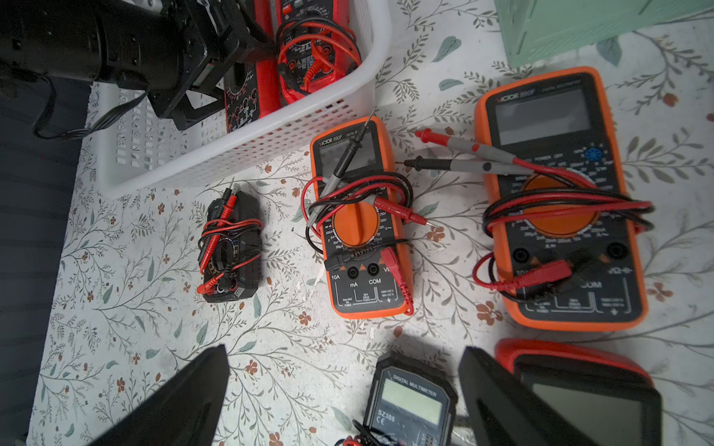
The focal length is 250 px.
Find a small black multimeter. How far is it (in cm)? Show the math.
Pixel: (410, 412)
Edge pixels: (370, 394), (455, 411)
Size in pixels = sqrt((455 - 370)**2 + (411 - 394)**2) = 87 px
Real size ~ 6.6 cm
Depth = focal length * real size / size in pixels = 250 * 6.6 / 87 = 19.0 cm
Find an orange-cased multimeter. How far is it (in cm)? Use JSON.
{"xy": [546, 118], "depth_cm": 19.2}
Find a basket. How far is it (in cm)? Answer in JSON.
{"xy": [147, 154], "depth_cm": 34.8}
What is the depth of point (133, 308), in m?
0.392
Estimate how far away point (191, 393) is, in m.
0.074
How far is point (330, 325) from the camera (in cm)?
27.1
